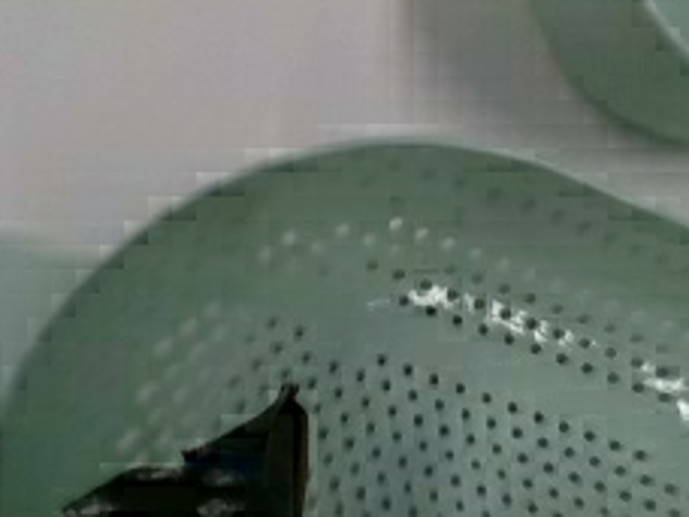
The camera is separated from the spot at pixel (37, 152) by 0.268 metres.
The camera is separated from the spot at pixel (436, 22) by 0.281 metres.
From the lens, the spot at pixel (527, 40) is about 0.290 metres away.
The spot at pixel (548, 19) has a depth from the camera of 0.286 metres.
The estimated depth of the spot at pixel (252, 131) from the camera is 0.269 metres.
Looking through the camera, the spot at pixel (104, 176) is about 0.268 metres away.
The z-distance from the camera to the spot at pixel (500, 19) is 0.287 metres.
